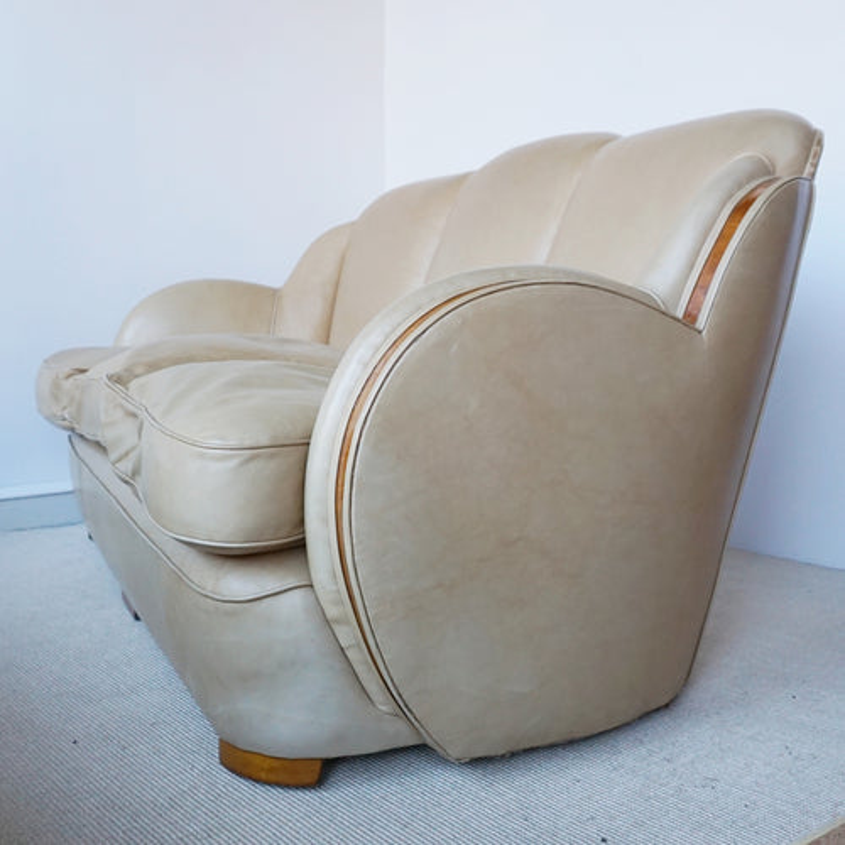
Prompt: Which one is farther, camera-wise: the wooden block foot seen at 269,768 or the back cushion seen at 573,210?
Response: the back cushion

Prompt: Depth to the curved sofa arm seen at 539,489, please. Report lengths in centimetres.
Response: 169.9 cm

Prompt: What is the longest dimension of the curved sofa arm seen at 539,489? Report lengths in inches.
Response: 32.6 in

